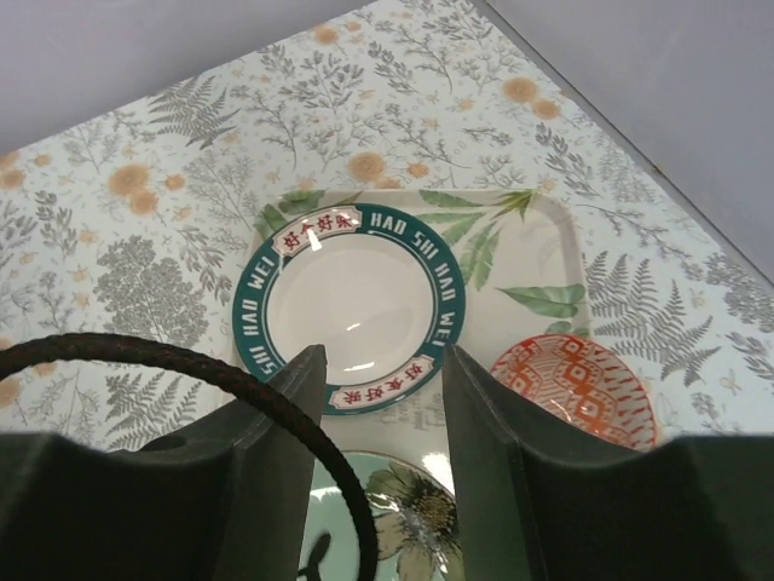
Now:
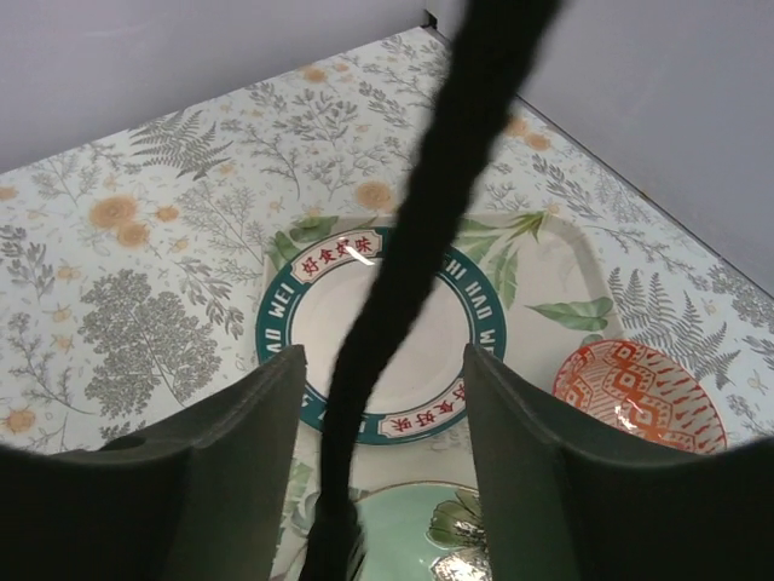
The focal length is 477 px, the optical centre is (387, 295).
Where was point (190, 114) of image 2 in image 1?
[203, 80]
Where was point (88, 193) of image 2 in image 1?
[109, 160]
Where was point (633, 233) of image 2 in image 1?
[630, 214]
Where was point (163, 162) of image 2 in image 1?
[175, 131]
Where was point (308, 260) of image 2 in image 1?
[290, 235]
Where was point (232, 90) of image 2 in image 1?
[245, 53]
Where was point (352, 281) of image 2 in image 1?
[329, 256]
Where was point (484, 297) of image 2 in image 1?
[451, 279]
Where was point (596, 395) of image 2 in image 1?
[546, 384]
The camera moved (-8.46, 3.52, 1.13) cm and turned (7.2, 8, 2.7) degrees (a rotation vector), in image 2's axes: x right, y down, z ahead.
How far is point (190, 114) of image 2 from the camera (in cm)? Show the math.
In image 1: (203, 80)
Lens distortion: small
Without the rotation = (203, 80) rotated by (-7.2, -8, -2.7) degrees = (124, 147)
Disparity in x = 124 - 190 = -66 px
Pixels from centre = 124 - 387 = -263 px
Depth = (focal length * move right - pixels from centre * move ahead) / disparity = (477 * (-8.46) - (-263) * 1.13) / (-66) = (-4035.42 - (-297.19)) / (-66) = -3738.23 / (-66) = 56.6 cm
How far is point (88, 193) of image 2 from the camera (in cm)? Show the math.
In image 1: (109, 160)
Lens distortion: small
Without the rotation = (109, 160) rotated by (-7.2, -8, -2.7) degrees = (15, 229)
Disparity in x = 15 - 88 = -73 px
Pixels from centre = 15 - 387 = -372 px
Depth = (focal length * move right - pixels from centre * move ahead) / disparity = (477 * (-8.46) - (-372) * 1.13) / (-73) = (-4035.42 - (-420.36)) / (-73) = -3615.06 / (-73) = 49.5 cm
